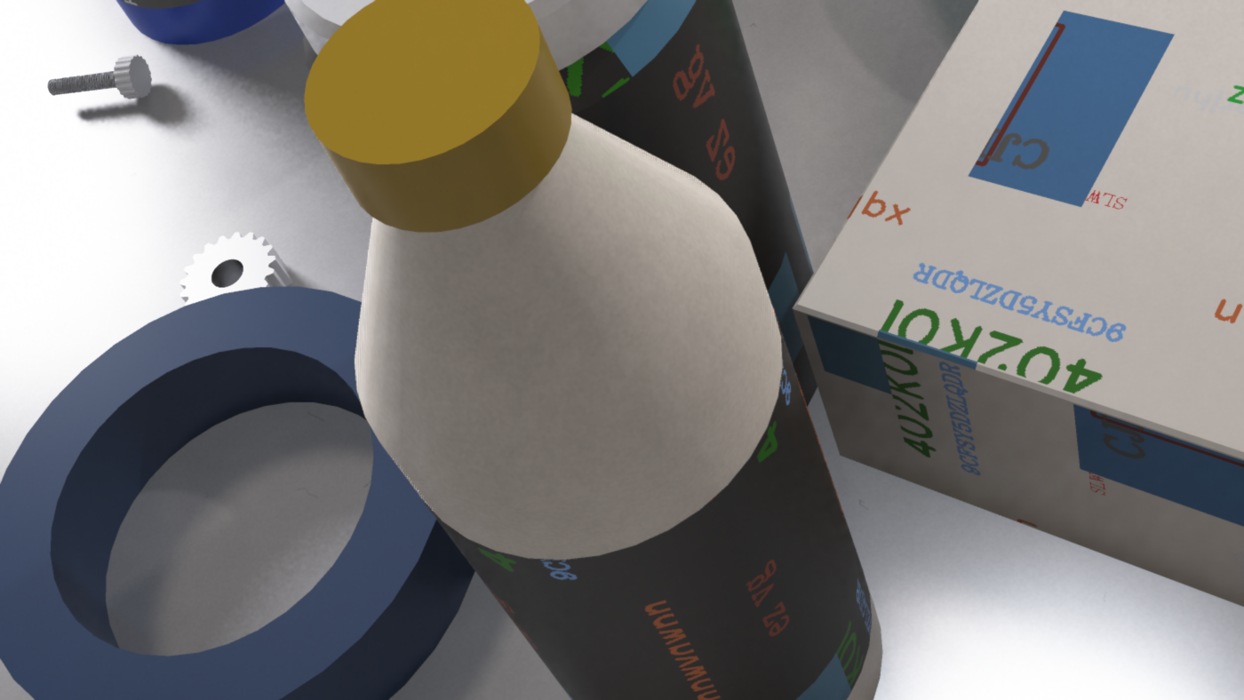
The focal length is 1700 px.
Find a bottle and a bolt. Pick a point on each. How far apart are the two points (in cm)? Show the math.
Bottle: pixel (585, 373), depth ≈ 22.0 cm
Bolt: pixel (122, 78), depth ≈ 47.8 cm
Offset across the image ≈ 15.7 cm
Depth offset = 47.8 − 22.0 = 25.8 cm
Straight-line distance = √(offset across the image² + depth offset²) = √(15.7² + 25.8²) = 30.2 cm
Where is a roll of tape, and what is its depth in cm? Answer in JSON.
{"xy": [132, 439], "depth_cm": 39.8}
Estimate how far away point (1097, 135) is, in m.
0.318
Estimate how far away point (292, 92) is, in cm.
47.1
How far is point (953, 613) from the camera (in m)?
0.334
